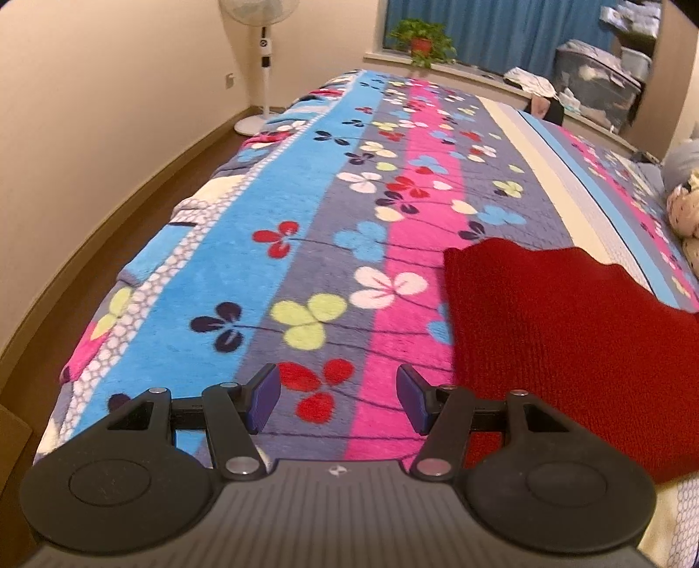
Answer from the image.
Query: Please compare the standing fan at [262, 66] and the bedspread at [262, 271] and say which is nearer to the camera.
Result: the bedspread
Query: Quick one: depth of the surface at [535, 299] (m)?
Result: approx. 0.287 meters
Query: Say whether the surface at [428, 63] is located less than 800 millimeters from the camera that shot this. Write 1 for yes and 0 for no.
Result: 0
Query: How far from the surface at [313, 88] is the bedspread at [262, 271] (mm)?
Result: approx. 1893 millimeters
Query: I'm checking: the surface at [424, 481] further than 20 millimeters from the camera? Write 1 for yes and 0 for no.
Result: 1
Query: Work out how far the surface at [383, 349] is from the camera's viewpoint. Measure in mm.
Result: approx. 279 millimeters
